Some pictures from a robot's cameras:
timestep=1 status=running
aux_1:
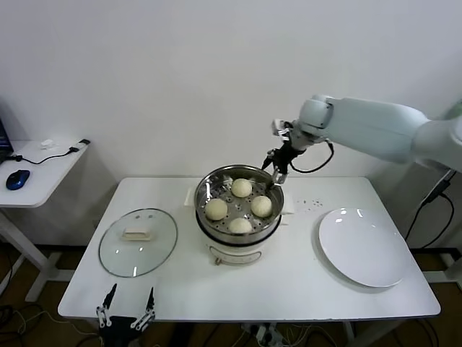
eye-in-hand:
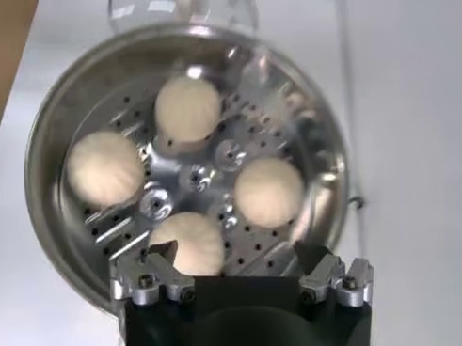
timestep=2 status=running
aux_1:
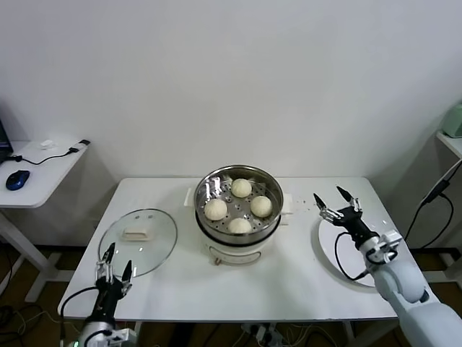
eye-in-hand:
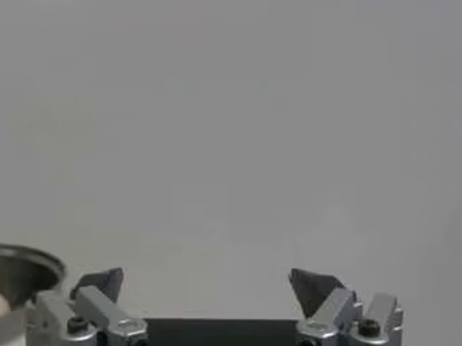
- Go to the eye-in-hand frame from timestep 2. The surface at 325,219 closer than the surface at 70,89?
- Yes.
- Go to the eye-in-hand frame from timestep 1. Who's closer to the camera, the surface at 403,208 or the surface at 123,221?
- The surface at 123,221.
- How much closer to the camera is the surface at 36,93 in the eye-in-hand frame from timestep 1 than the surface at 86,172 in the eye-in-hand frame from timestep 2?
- 10.6 cm.
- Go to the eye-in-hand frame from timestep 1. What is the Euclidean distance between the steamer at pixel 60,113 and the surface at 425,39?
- Roughly 76.3 cm.
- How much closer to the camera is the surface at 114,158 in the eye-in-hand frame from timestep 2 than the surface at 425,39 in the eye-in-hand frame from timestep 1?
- 10.1 cm.
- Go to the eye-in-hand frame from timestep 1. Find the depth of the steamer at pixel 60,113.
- Roughly 29.3 cm.
